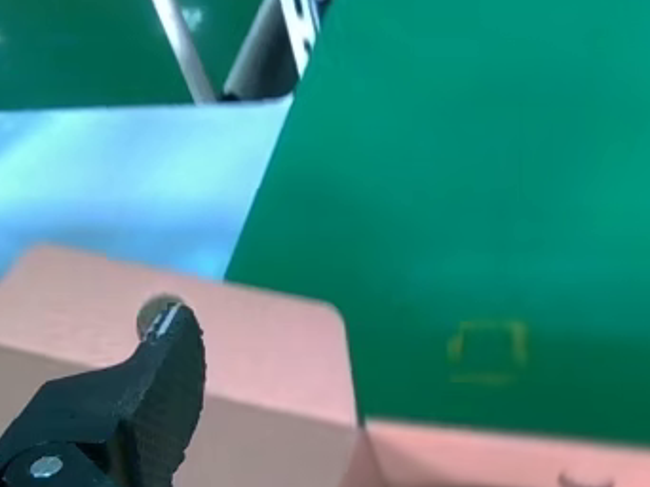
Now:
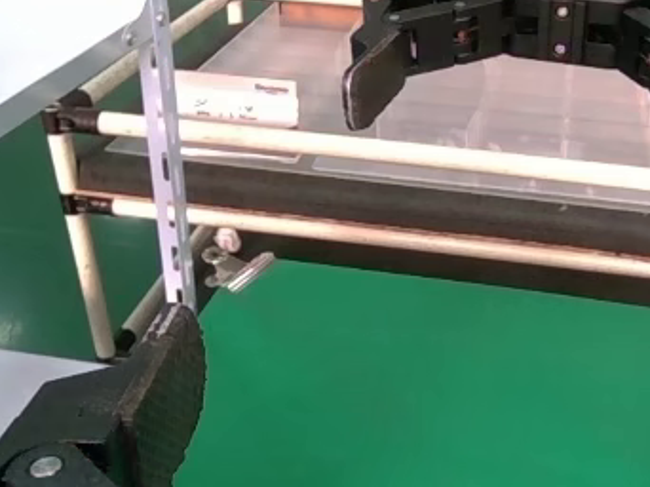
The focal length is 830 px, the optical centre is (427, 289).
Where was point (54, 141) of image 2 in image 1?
out of view
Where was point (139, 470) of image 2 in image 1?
on the gripper
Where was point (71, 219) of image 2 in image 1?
out of view
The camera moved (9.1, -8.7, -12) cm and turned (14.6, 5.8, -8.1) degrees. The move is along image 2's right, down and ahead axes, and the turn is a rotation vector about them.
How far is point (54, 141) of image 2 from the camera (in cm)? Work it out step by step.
In image 1: out of view, so can't triangulate
Depth by eye ≈ 105.4 cm
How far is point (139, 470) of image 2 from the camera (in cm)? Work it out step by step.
In image 1: it moves with the camera, so can't triangulate
Depth by eye ≈ 11.8 cm
